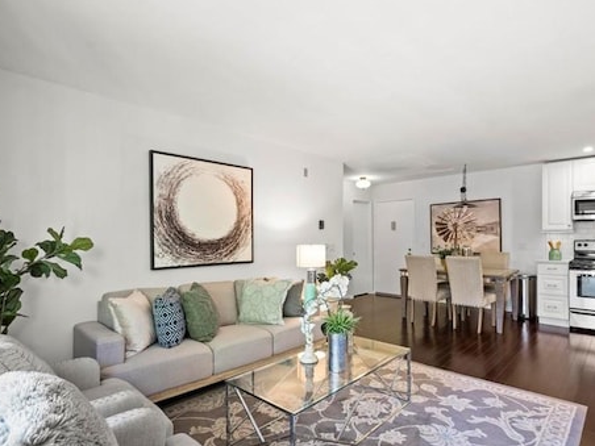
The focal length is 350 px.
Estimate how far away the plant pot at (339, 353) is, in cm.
230.9
